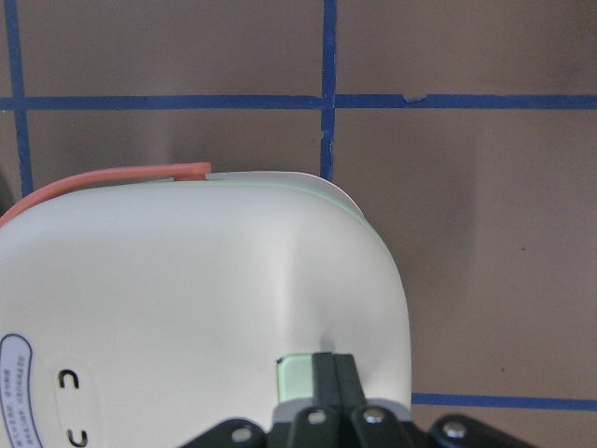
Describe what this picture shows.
A black gripper is at the pale green piece on a rounded white object with a red handle, which sits on a brown surface marked with blue lines.
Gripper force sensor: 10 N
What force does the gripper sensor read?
The gripper force sensor reads 10 N.
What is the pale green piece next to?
The pale green piece is next to the tip of the black gripper.
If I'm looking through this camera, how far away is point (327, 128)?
12.6 in
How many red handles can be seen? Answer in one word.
One
